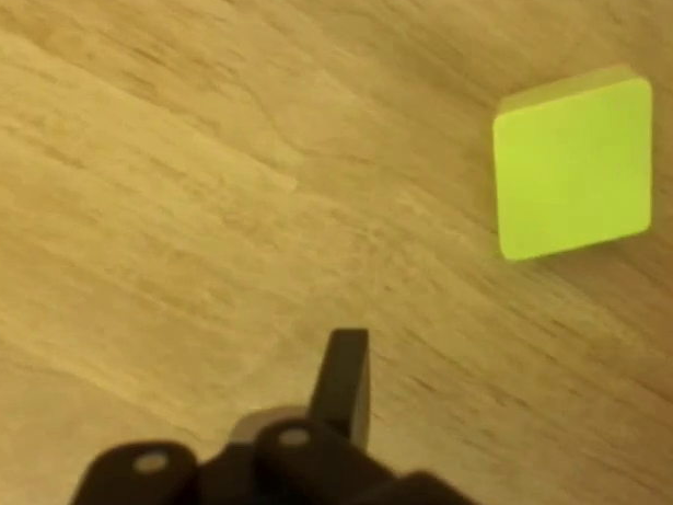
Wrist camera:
Let me know the depth of the spot at (440, 268). (Unit: centimetres) Digits only.
Answer:
19.2
Guess how far the spot at (288, 11) is from the lens. (Unit: centimetres) Digits only.
Answer:
18.3
How far into the scene is the spot at (83, 383), counting from the camera (centimetres)? Digits only.
Answer:
22.4
How far is the spot at (288, 11) from the spot at (83, 383) (centimetres)? Digits only.
Answer:
11.3
